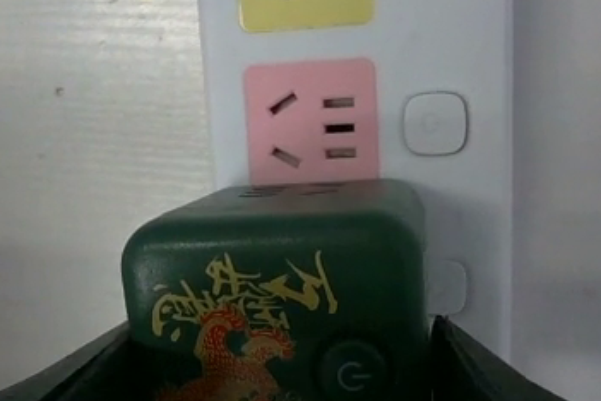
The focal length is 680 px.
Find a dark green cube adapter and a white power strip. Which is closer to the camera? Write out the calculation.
Dark green cube adapter: pixel (278, 323), depth ≈ 12.3 cm
White power strip: pixel (420, 5), depth ≈ 15.9 cm
Depths: 12.3 < 15.9
Closer: dark green cube adapter
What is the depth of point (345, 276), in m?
0.120
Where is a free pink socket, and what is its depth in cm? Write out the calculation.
Pixel: (312, 113)
Edge pixels: (247, 125), (377, 118)
Span in pixels = √((377 - 247)² + (125 - 118)²) = 130 px
Real span ≈ 3.4 cm
Depth = focal length · real span / span in pixels = 680 · 3.4 / 130 = 17.8 cm
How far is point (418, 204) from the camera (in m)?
0.154
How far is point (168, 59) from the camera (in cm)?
20.8
